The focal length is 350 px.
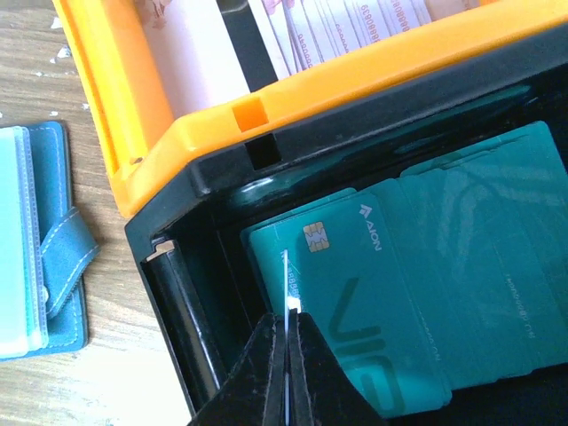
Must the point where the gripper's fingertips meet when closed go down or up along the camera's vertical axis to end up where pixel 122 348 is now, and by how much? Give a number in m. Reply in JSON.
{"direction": "down", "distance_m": 0.027}

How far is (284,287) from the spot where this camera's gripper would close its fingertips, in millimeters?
40

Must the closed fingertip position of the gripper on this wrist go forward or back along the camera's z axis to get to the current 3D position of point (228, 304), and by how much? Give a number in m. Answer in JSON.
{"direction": "forward", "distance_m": 0.034}

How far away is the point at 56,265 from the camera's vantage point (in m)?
0.144

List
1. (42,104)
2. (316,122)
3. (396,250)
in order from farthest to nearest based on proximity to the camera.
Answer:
(42,104)
(396,250)
(316,122)

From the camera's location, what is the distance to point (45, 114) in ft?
0.532

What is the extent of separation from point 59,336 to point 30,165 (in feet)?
0.245

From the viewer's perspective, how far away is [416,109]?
8.0 centimetres

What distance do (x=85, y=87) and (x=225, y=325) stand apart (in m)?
0.102

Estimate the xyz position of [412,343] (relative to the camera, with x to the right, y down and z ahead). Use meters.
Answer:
(0.049, 0.050, 0.133)

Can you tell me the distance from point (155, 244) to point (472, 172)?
0.396 ft

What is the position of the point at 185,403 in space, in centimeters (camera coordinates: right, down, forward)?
(-4.4, 8.3, 15.2)

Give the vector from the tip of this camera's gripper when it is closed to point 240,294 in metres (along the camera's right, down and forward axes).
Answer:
(-0.019, 0.000, 0.047)

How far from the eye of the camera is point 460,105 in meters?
0.082

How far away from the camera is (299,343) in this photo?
2.94 inches

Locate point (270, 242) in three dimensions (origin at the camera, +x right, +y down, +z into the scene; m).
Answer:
(-0.006, 0.011, 0.138)

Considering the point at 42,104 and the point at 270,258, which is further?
the point at 42,104

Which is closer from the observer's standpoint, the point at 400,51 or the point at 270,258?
the point at 400,51

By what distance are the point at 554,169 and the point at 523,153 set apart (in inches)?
0.53

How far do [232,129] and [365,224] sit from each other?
2.93 inches

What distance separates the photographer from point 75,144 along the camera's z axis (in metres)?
0.161

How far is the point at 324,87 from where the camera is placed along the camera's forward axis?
0.265ft

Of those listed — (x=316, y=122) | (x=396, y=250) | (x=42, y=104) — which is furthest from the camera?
(x=42, y=104)

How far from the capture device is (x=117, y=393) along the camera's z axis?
0.501 ft

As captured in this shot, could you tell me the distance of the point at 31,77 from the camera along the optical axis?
163 millimetres

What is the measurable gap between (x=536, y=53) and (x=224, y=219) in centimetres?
10.1

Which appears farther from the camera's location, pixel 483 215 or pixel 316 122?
pixel 483 215
